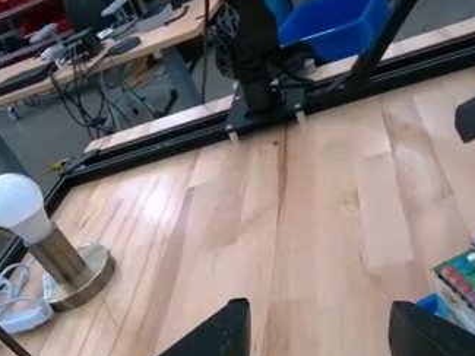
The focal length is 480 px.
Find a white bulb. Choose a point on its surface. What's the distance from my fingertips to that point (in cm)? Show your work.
Where the fingertips would meet: at (324, 326), depth ≈ 11.0 cm
White bulb: at (10, 196), depth ≈ 48.0 cm
Forward = object depth − fingertip depth = 48.0 − 11.0 = 37.0 cm
Right of the fingertips ≈ -28.5 cm
Down from the fingertips ≈ -6.8 cm
Total distance = √(forward² + right² + down²) = √(37.0² + (-28.5)² + (-6.8)²) = 47.2 cm
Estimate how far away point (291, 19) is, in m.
2.059
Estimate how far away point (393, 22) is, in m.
0.631
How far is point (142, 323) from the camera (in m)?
0.473
